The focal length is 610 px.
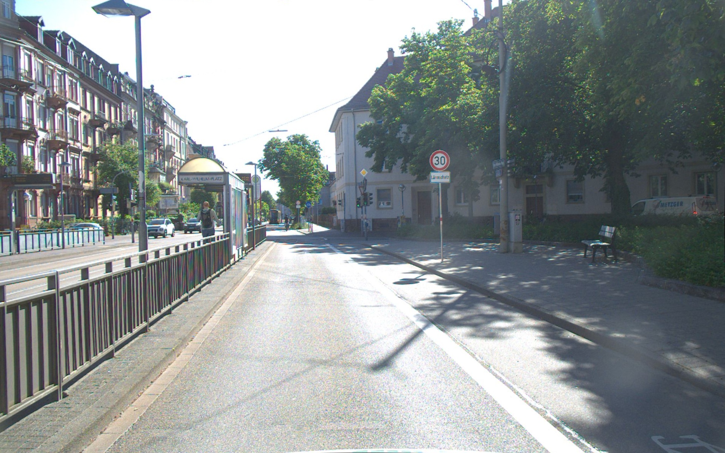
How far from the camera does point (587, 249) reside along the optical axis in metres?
16.9

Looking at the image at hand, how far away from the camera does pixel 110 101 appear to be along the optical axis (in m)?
73.4

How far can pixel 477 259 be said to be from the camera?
1818 cm

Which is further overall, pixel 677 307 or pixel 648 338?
pixel 677 307

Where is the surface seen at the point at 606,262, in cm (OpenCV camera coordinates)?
(574, 91, 1468)

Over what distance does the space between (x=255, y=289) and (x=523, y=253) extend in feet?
31.7

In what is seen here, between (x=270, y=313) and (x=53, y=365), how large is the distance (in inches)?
199

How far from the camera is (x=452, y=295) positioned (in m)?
11.5

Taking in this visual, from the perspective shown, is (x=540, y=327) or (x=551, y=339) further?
(x=540, y=327)

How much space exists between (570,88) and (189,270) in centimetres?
2033

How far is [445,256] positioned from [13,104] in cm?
4649

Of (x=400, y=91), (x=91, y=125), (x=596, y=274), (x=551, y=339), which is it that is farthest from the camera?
(x=91, y=125)

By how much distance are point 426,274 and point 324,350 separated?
29.0ft

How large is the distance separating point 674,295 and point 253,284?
8472mm

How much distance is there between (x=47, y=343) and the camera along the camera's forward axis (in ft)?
14.7

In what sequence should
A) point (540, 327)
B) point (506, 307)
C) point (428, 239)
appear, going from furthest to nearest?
point (428, 239) → point (506, 307) → point (540, 327)

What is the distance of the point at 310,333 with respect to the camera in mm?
7877

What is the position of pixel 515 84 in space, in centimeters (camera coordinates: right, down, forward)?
(614, -549, 2535)

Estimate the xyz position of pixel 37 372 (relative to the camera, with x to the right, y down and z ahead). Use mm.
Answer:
(-2371, 1023, 4377)

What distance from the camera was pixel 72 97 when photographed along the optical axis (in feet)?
198

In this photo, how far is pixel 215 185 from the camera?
1820 centimetres

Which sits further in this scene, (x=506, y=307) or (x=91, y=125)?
(x=91, y=125)

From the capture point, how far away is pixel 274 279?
580 inches
